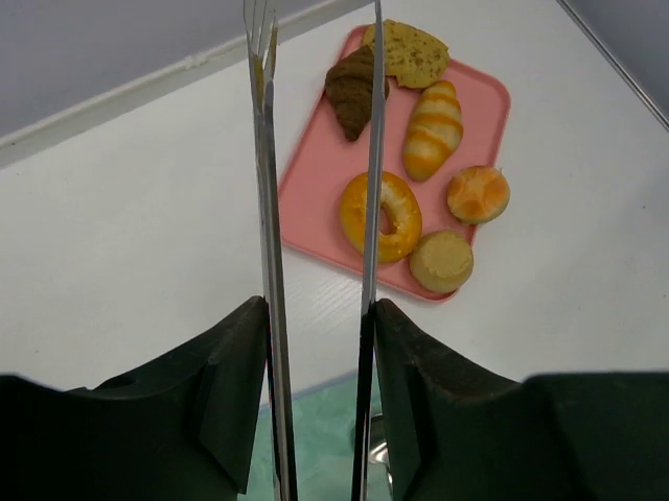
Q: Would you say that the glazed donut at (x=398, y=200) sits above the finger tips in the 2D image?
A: Yes.
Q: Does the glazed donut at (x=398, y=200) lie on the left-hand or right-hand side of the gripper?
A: Right.
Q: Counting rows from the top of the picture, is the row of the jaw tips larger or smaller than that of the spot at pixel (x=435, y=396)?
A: Smaller.
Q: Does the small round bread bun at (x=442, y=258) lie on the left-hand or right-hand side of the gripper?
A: Right.
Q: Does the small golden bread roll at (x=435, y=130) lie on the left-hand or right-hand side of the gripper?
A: Right.
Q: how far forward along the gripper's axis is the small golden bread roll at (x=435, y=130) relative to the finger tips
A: 12.0 inches.
